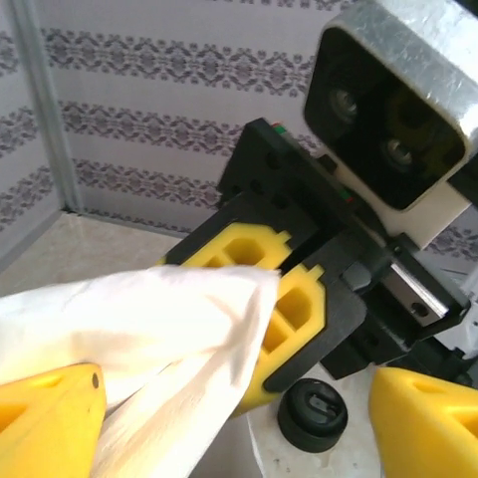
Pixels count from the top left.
1. How far is the napkin at (121,329) from where the picture was taken?
~9.2 cm
2. camera view, up or down, to get the fingers pointed at the napkin at (121,329)
up
3. What's the lateral misalignment of the napkin at (121,329) relative to the jaws?
left: 2.7 cm
